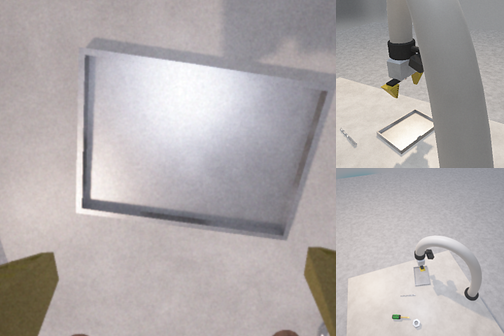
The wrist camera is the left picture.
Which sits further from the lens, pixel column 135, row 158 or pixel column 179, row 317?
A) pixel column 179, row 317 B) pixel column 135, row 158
A
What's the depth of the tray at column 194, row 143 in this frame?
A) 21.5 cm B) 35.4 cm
A
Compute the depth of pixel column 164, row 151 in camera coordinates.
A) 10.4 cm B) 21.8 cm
B
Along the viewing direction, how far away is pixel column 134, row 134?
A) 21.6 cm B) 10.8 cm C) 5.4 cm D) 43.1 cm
A
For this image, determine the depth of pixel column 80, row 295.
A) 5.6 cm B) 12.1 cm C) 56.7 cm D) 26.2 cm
D
